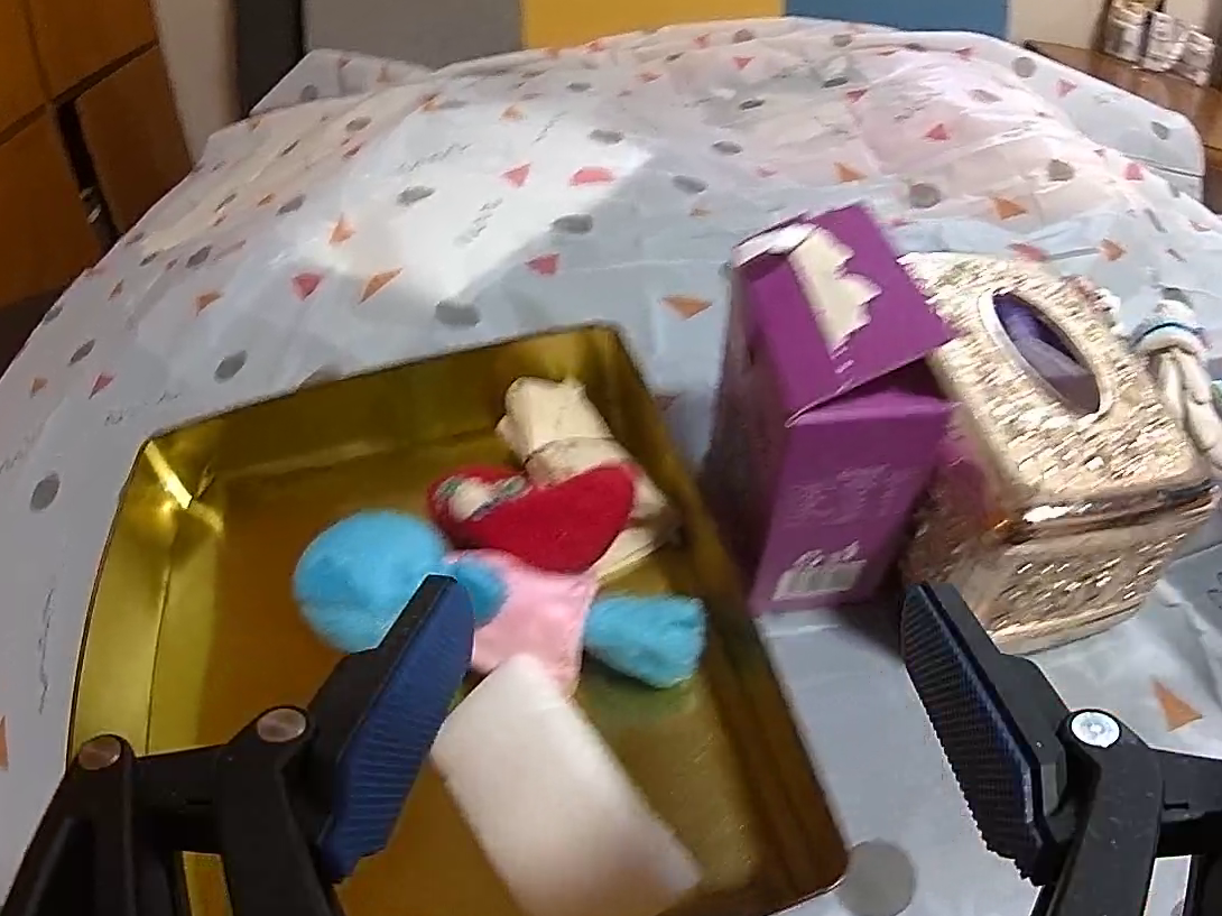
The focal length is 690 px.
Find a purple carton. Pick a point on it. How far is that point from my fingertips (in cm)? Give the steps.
Where the fingertips would meet: pixel (684, 578), depth ≈ 13.1 cm
Purple carton: pixel (831, 410), depth ≈ 21.0 cm
Ahead = object depth − fingertip depth = 21.0 − 13.1 = 7.9 cm
Right of the fingertips ≈ 4.5 cm
Down from the fingertips ≈ -3.1 cm
Total distance = √(ahead² + right² + down²) = √(7.9² + 4.5² + (-3.1)²) = 9.6 cm
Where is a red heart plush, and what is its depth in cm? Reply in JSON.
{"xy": [488, 507], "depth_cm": 25.6}
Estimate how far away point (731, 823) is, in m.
0.216
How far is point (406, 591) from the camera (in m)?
0.221
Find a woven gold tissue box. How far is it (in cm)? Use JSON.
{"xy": [1067, 492], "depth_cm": 20.8}
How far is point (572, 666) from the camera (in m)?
0.222
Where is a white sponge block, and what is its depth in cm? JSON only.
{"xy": [563, 826], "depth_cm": 18.3}
